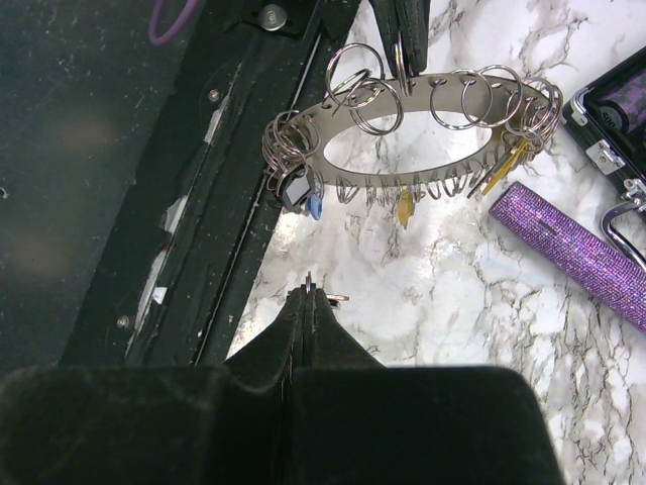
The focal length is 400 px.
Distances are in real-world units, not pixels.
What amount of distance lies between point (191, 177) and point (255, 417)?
1.233 feet

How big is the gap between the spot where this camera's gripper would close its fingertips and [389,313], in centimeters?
22.3

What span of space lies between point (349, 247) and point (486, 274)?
0.412ft

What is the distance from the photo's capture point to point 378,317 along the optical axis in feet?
1.177

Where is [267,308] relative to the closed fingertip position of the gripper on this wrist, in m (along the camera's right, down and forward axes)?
(-0.047, 0.040, 0.218)

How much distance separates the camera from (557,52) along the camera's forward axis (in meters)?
0.385

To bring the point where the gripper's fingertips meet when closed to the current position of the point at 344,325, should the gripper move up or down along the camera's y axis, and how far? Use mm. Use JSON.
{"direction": "down", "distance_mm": 54}

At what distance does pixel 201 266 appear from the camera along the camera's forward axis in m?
0.380

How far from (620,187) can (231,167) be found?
0.358 m

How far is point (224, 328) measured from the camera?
14.58 inches

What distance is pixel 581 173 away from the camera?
365 mm

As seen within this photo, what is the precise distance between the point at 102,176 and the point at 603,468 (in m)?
0.529

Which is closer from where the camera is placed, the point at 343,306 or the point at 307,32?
the point at 343,306

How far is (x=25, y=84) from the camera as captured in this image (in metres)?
0.422

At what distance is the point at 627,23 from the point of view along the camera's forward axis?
0.384m

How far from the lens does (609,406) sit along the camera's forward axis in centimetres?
33.3

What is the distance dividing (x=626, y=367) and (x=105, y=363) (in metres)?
0.466

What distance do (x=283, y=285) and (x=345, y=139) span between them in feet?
0.502

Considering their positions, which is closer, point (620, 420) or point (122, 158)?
point (620, 420)

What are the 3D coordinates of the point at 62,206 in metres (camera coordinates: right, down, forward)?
(-0.267, -0.038, 0.397)

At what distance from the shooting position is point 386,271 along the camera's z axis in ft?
1.196

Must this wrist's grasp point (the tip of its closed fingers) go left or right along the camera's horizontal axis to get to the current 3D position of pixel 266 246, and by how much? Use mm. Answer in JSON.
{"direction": "left", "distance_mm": 50}

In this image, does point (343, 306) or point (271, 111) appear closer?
point (343, 306)

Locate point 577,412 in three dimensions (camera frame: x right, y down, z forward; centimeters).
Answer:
(21.5, 14.3, 33.4)

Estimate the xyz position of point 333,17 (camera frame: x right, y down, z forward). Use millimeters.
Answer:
(8, -239, 415)
